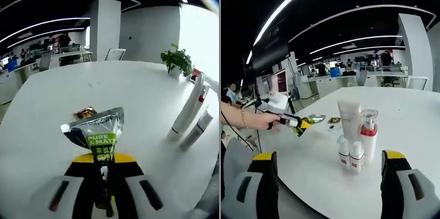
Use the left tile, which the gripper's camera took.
Q: The white table located at (47, 114) to the small brown-gold packet located at (85, 112), how far? Measure in centimetres.
A: approx. 12.7 cm
Q: Find the distance between the potted plant located at (177, 59) and pixel (158, 161). Measure in centimetres.
A: approx. 91.1 cm
Q: Is the separation between the potted plant located at (177, 59) and the camera under 40 cm?
A: nope
